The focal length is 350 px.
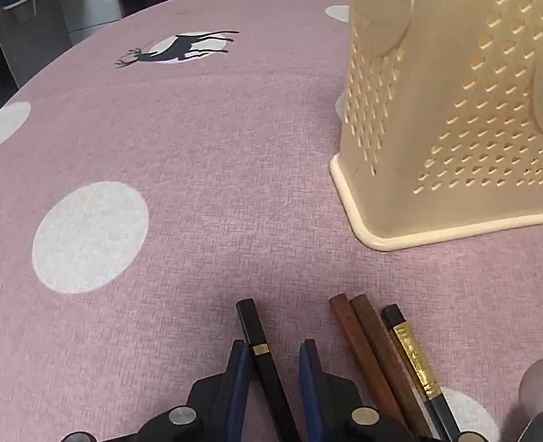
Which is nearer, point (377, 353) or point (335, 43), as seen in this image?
point (377, 353)

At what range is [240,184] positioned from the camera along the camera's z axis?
177 millimetres

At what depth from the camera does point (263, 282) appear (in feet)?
0.473

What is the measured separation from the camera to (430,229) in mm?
150

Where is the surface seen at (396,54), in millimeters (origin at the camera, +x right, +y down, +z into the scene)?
(36, -50, 90)

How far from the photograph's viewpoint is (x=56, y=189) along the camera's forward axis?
0.601 feet

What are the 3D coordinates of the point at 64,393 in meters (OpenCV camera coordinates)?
(-0.088, 0.069, 0.113)

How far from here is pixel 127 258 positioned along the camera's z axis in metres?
0.152

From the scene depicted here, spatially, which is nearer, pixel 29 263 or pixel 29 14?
pixel 29 263

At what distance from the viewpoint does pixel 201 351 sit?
126 mm

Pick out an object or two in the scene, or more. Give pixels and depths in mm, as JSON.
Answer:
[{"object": "black-and-gold chopstick", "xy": [416, 365], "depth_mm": 115}, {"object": "cream plastic utensil holder", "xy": [490, 69], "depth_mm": 77}, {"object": "black chopstick", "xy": [268, 382], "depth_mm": 117}]

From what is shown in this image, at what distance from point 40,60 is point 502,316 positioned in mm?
913

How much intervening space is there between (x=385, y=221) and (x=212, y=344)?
8.7 centimetres

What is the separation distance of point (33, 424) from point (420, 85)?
0.624 feet

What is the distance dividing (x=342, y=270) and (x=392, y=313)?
29 mm

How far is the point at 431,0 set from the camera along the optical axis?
0.217 ft

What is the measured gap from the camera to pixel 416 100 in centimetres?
9.2

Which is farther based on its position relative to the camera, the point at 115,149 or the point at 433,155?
the point at 115,149
